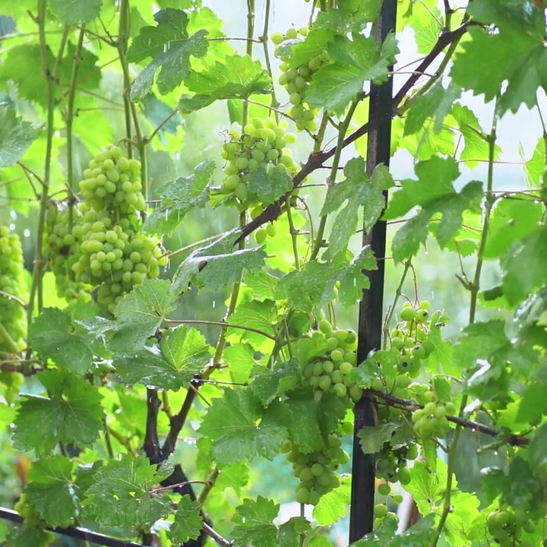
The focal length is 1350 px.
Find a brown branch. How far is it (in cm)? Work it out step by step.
Position in the image: (352, 137)
Edge pixels: (235, 243), (471, 21)
Size in the image = sqrt((471 - 235)**2 + (243 - 21)**2) = 324 px
True size ~ 37.3 cm
Depth = focal length * true size / size in the image = 1350 * 37.3 / 324 = 155.4 cm
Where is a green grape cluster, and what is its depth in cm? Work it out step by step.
Position in the image: (103, 234)
Edge pixels: (97, 300), (115, 146)
Size in the image = sqrt((115 - 97)**2 + (300 - 146)**2) = 155 px
True size ~ 20.2 cm
Depth = focal length * true size / size in the image = 1350 * 20.2 / 155 = 175.9 cm
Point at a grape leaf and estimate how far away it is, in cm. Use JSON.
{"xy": [510, 64], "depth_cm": 128.7}
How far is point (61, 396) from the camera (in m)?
1.80
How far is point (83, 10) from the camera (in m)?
1.68
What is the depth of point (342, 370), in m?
1.48
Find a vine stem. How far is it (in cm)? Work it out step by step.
Position in the image: (474, 301)
Edge pixels: (435, 542), (497, 99)
Size in the image = sqrt((497 - 435)**2 + (542 - 99)**2) = 447 px
True size ~ 45.3 cm
Depth = focal length * true size / size in the image = 1350 * 45.3 / 447 = 136.8 cm
